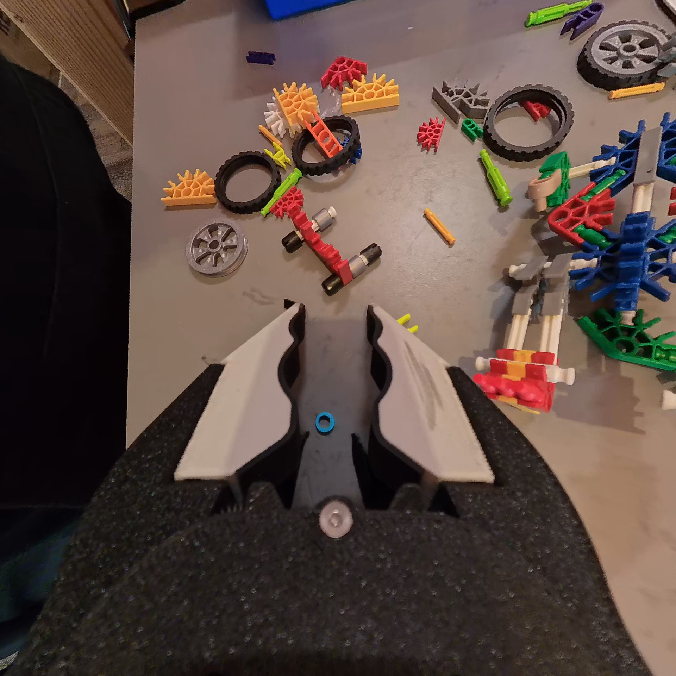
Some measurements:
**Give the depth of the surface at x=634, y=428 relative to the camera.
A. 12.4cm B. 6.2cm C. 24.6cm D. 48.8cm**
A

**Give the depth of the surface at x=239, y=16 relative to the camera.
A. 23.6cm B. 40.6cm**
A

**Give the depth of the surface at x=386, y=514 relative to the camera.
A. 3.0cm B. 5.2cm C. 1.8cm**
B

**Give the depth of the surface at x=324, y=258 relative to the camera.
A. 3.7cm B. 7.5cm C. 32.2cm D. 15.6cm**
D

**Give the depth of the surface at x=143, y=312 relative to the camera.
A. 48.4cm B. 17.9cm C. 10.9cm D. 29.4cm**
B

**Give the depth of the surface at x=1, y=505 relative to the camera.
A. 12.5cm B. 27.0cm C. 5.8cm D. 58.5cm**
A

